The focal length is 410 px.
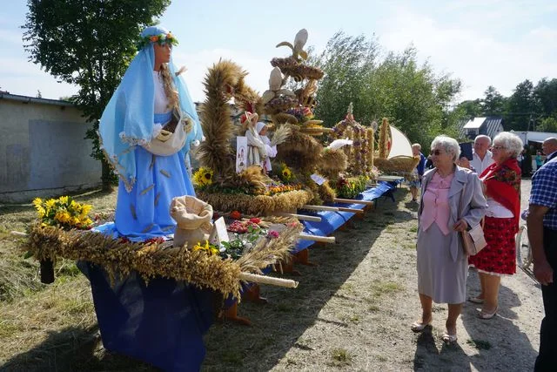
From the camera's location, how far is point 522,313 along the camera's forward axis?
4078 mm

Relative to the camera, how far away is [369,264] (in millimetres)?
5621

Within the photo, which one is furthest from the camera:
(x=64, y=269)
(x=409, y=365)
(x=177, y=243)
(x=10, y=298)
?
(x=64, y=269)

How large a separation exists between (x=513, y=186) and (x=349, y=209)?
188 cm

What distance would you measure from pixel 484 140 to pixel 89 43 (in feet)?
30.4

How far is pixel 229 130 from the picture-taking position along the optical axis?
445 cm

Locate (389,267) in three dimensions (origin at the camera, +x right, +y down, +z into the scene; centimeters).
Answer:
(150, 109, 551)

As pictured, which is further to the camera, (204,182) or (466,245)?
(204,182)

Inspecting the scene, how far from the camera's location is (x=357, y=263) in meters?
5.63

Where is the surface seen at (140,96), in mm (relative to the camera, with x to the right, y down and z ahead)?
(-1005, -653, 2969)

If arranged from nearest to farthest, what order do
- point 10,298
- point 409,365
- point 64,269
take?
point 409,365 → point 10,298 → point 64,269

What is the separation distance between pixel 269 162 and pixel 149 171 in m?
2.20

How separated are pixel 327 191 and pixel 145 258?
3708 mm

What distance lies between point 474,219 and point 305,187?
2.52m

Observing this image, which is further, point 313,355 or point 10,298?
point 10,298

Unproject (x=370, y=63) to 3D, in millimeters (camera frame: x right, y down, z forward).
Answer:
(4115, -5499, 18266)

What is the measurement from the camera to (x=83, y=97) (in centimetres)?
1027

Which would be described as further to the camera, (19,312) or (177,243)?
(19,312)

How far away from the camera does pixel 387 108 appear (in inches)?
725

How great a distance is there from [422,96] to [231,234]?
19.2m

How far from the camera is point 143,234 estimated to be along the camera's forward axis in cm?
287

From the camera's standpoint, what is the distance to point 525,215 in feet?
14.5

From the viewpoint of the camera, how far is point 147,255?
8.05 ft
